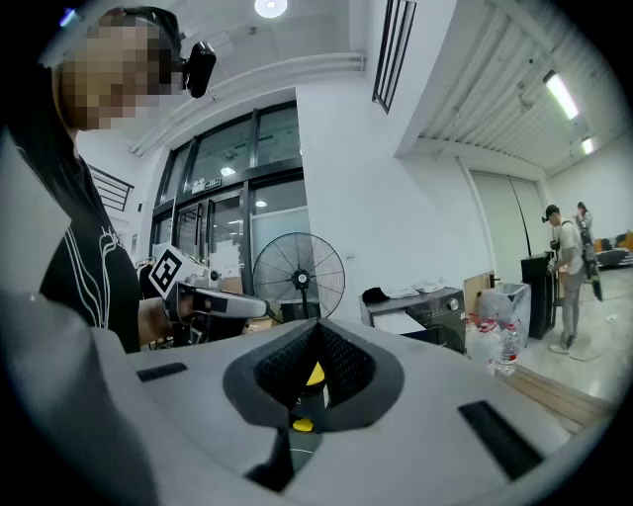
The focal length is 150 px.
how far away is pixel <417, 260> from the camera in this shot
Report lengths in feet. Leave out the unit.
4.8
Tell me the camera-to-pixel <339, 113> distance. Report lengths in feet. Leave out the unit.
6.3
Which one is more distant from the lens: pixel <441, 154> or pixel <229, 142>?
pixel <229, 142>
